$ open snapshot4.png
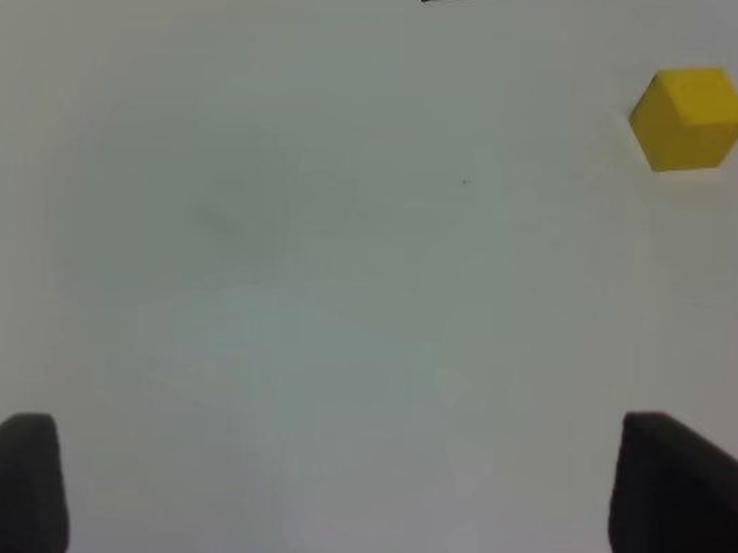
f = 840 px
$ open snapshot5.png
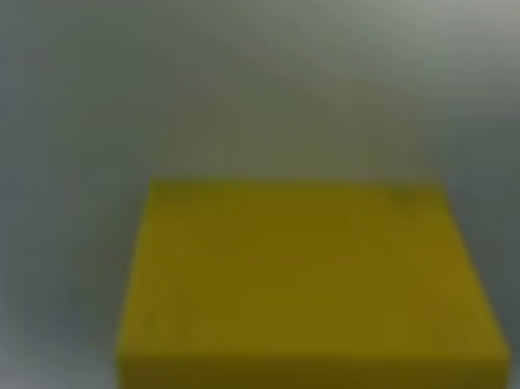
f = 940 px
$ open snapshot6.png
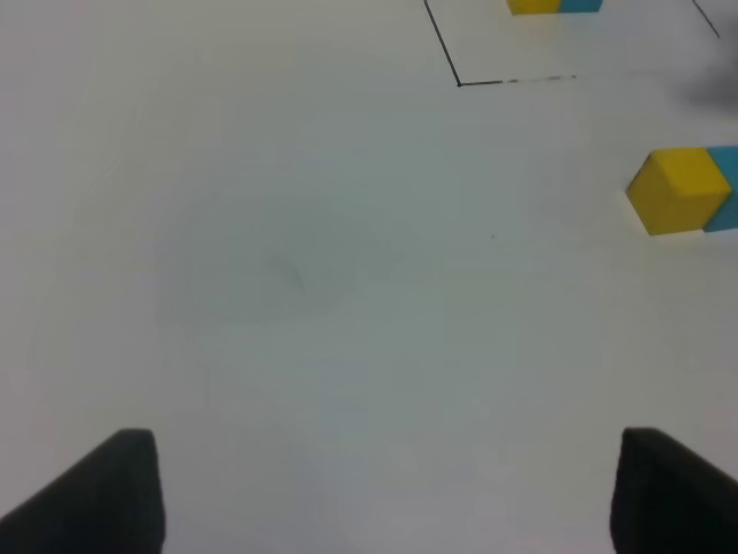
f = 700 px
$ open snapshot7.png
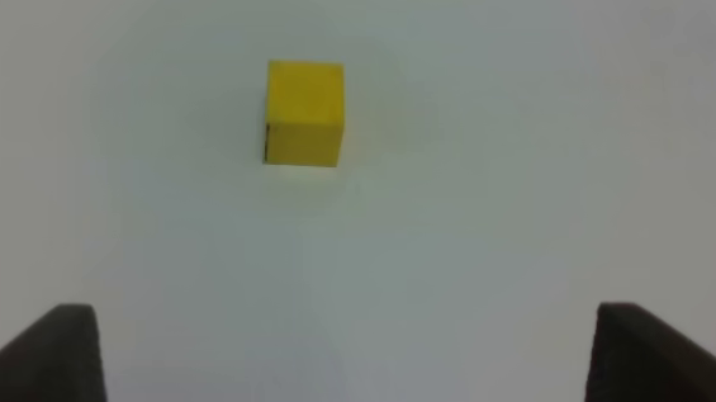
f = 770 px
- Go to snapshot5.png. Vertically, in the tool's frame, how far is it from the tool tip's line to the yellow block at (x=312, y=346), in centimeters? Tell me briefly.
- That's 1.5cm up, gripper frame.
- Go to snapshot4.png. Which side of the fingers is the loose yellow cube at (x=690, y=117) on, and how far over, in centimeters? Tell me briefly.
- Around 18.6cm to the right.
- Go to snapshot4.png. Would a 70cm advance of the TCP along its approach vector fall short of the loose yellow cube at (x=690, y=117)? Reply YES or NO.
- NO
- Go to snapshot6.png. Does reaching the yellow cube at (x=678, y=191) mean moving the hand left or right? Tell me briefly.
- Right, no doubt.
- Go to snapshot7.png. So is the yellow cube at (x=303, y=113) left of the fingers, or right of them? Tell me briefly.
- Left, as far as I can tell.
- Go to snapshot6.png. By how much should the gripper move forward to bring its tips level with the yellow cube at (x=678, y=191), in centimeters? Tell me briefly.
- The yellow cube at (x=678, y=191): 31.8cm.
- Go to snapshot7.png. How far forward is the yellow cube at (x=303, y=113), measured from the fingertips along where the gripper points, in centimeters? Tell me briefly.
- Approx. 24.7cm.
